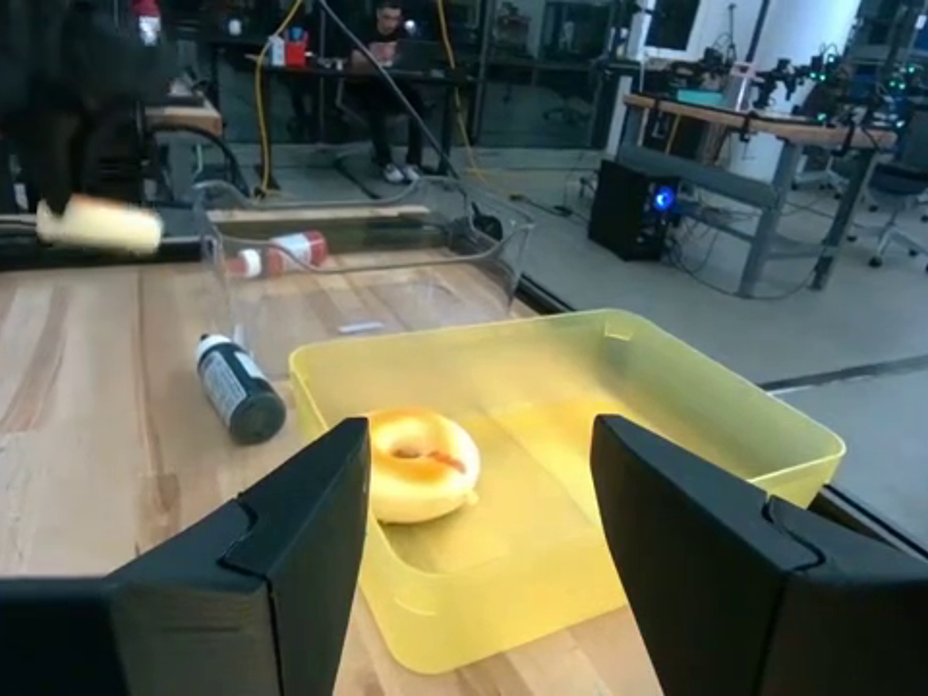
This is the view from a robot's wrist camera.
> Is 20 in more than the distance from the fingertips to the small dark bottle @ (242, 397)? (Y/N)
Y.
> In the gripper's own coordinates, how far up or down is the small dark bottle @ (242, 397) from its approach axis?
4.2 in down.
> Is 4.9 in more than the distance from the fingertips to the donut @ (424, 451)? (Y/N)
N.
